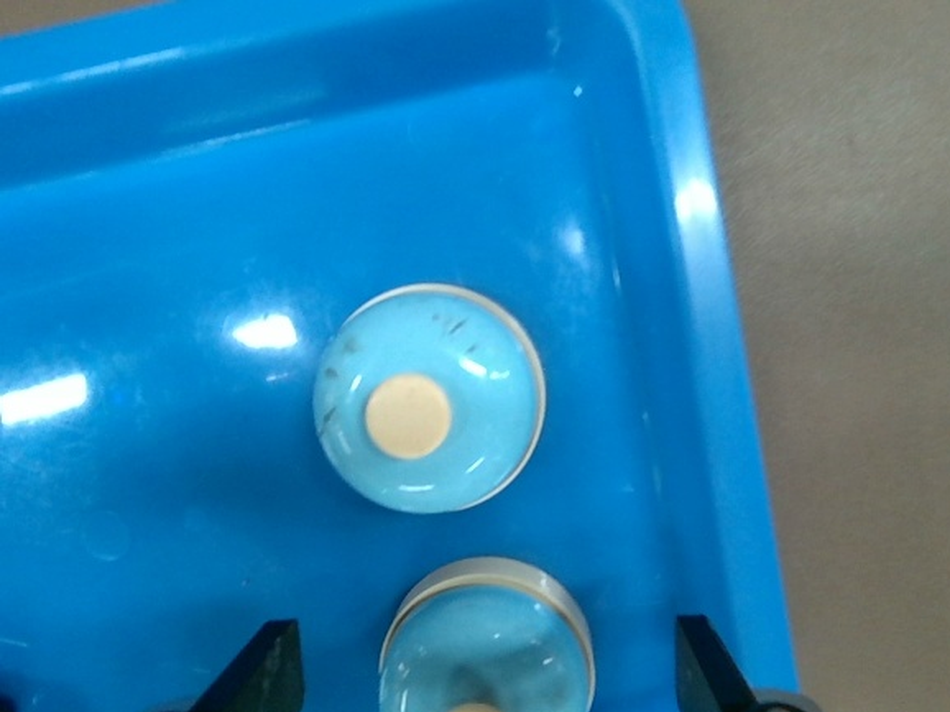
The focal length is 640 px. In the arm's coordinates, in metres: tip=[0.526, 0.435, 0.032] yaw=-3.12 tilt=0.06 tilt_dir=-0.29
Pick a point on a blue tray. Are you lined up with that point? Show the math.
Blue tray: at (224, 165)
Spot straight below the gripper: (491, 614)
Offset right in the image ≈ -0.079 m
Offset up in the image ≈ 0.126 m
Image right, in the arm's axes = (cos(yaw), sin(yaw)) = (cos(-3.12), sin(-3.12)) = (-1.000, -0.022)
Image up, in the arm's axes = (-sin(yaw), cos(yaw)) = (0.022, -1.000)
Move = offset right × image right + offset up × image up = -0.079 × (-1.000, -0.022) + 0.126 × (0.022, -1.000) = (0.082, -0.124) m
New position = tip + move = (0.526, 0.435) + (0.082, -0.124) = (0.608, 0.311) m
Length of the move = √(0.082² + (-0.124)²) = 0.149 m
Lined up (within 0.02 m)? 0.149 ≥ 0.02, so no
